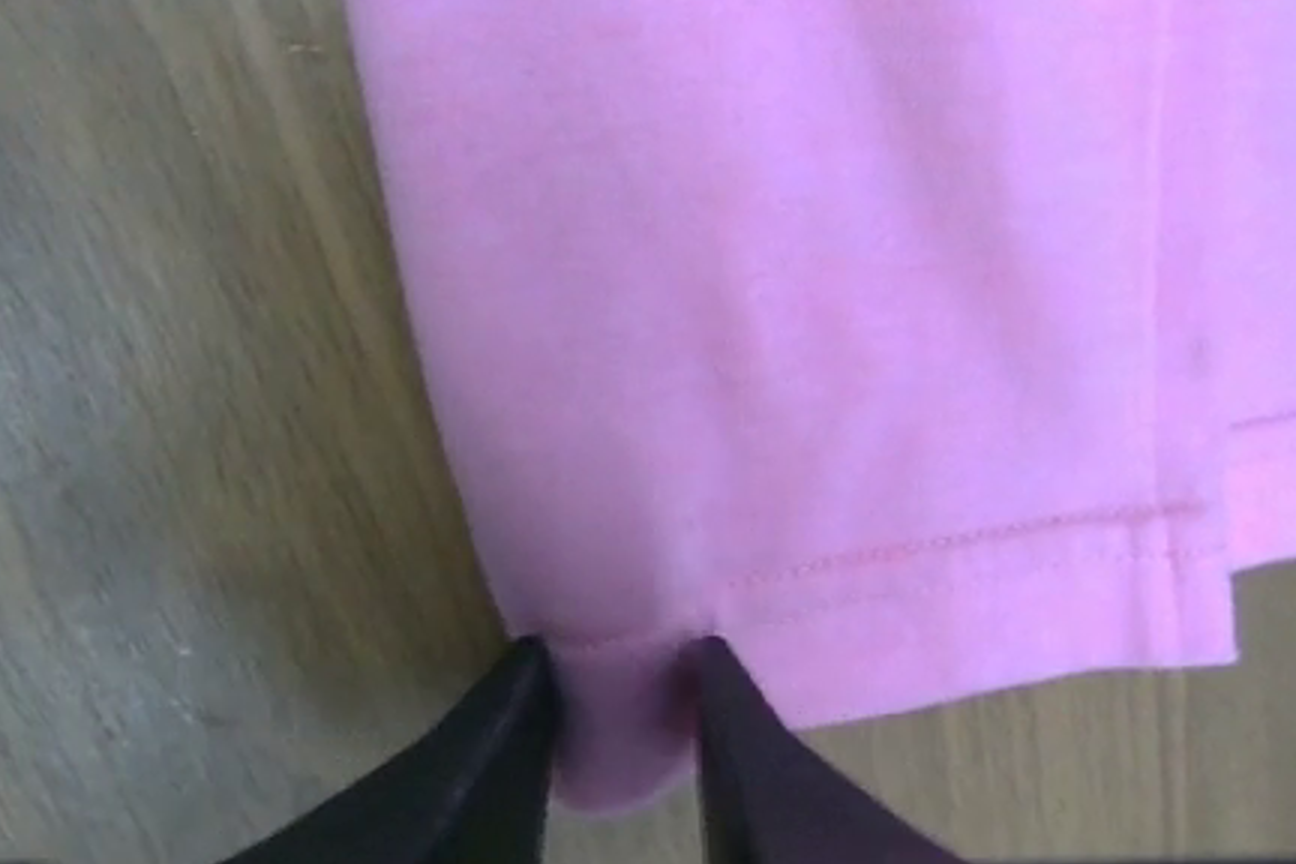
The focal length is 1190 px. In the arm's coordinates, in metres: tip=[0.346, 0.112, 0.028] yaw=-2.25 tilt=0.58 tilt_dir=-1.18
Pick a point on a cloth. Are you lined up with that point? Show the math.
Cloth: pixel (976, 214)
Spot straight below the gripper: (612, 649)
Error right in the image ≈ 0.048 m
Error up in the image ≈ 0.053 m
Image right, in the arm's axes = (cos(yaw), sin(yaw)) = (cos(-2.25), sin(-2.25)) = (-0.628, -0.778)
Image up, in the arm's axes = (-sin(yaw), cos(yaw)) = (0.778, -0.628)
Move = error right × image right + error up × image up = 0.048 × (-0.628, -0.778) + 0.053 × (0.778, -0.628) = (0.011, -0.071) m
Target = tip + move = (0.346, 0.112) + (0.011, -0.071) = (0.357, 0.041) m
Distance to move = √(0.011² + (-0.071)²) = 0.072 m
Lined up (within 0.02 m)? 0.072 ≥ 0.02, so no
